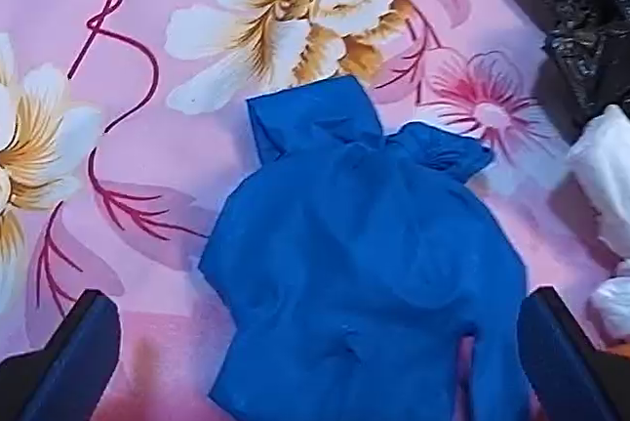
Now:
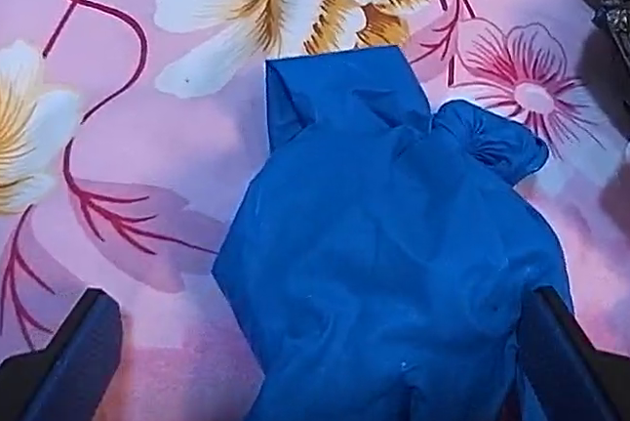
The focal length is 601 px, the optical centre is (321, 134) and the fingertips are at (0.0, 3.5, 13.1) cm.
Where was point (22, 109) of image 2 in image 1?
[50, 123]
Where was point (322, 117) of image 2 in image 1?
[292, 147]
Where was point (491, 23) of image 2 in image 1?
[455, 52]
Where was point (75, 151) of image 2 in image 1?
[98, 158]
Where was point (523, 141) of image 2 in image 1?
[470, 149]
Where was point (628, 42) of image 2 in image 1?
[573, 65]
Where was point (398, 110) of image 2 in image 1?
[354, 132]
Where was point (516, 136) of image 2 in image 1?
[464, 145]
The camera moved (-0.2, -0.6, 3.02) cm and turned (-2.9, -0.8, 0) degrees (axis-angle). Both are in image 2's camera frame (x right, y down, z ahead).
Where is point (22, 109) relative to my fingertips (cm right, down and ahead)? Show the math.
In image 1: (50, 123)
Lens distortion: too large to triangulate
Depth by eye: about 15.3 cm
Right of the camera: about -8.4 cm
Down from the camera: about -0.7 cm
From the fingertips = (right, down, depth) - fingertips = (-8.4, -0.7, 15.3) - (0.0, 3.5, 13.1) = (-8.4, -4.2, 2.2) cm
Would closing now pinch that exact spot? no
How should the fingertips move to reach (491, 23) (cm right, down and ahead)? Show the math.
In image 1: (455, 52)
Lens distortion: too large to triangulate
Depth by eye: about 18.6 cm
Right of the camera: about 5.5 cm
Down from the camera: about -3.6 cm
From the fingertips = (right, down, depth) - fingertips = (5.5, -3.6, 18.6) - (0.0, 3.5, 13.1) = (5.5, -7.1, 5.5) cm
Would closing now pinch that exact spot? no
